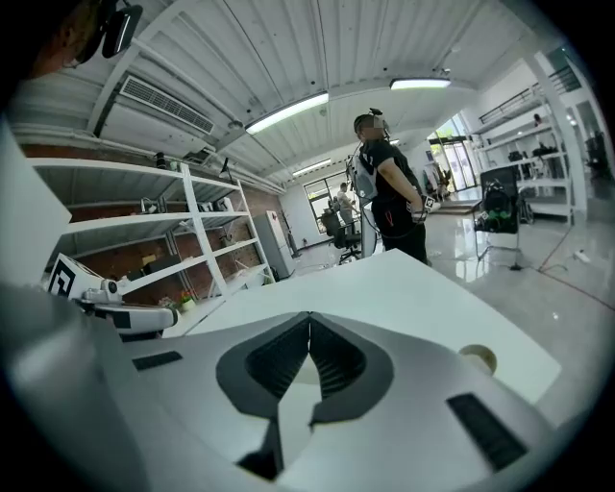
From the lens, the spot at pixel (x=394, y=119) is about 2.6 m away.
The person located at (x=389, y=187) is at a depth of 0.9 m.
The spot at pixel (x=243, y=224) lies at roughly 3.0 m from the camera.
